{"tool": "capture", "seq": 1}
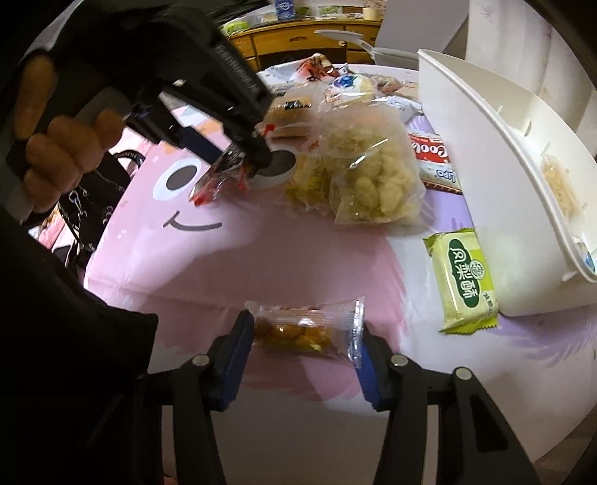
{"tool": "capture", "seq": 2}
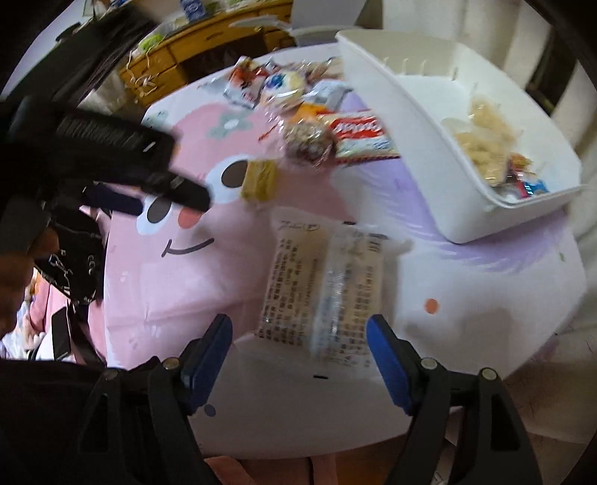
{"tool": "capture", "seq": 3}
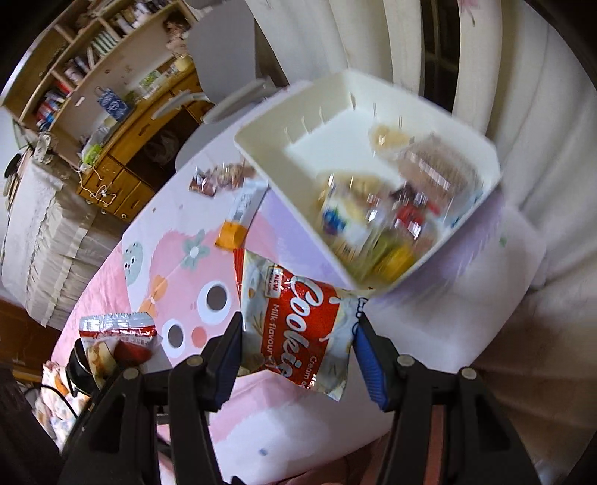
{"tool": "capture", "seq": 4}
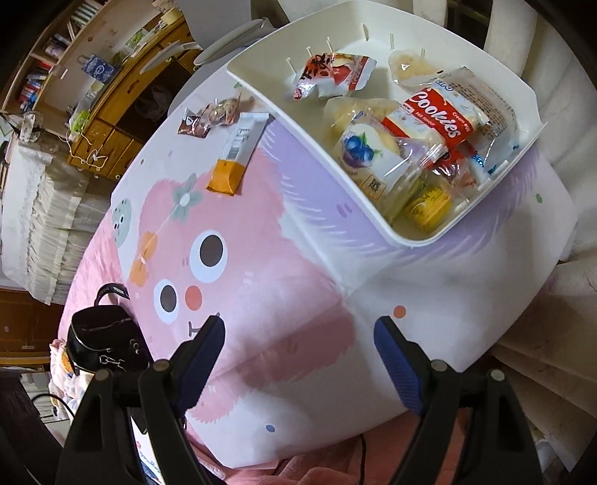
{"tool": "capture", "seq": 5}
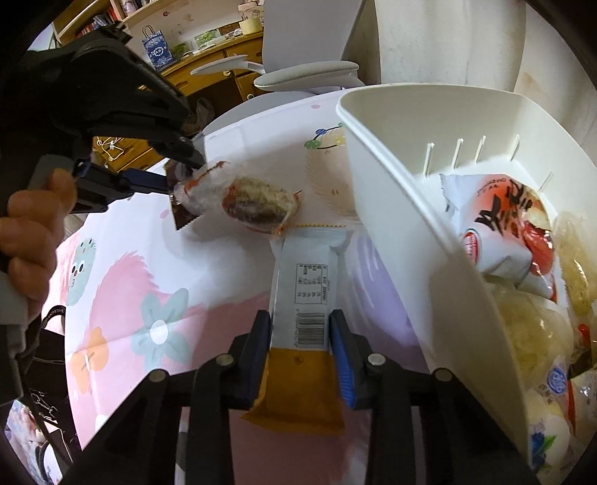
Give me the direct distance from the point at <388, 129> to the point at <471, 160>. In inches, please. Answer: 4.6
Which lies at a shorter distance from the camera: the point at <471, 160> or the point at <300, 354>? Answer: point at <300, 354>
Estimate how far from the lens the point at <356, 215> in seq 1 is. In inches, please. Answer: 5.8
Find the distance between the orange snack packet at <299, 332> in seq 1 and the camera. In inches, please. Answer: 4.5
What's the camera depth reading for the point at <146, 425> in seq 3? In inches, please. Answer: 1.8
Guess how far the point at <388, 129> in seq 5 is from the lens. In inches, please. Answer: 4.7
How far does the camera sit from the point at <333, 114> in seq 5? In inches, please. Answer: 9.7
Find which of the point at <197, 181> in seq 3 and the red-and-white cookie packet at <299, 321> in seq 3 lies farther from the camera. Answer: point at <197, 181> in seq 3
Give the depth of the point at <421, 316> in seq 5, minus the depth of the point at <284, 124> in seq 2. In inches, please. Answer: -4.8
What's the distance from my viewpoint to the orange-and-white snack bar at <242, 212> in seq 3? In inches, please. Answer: 13.5
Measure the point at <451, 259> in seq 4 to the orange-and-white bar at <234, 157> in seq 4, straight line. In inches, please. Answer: 10.5
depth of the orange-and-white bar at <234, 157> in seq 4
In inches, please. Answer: 10.0
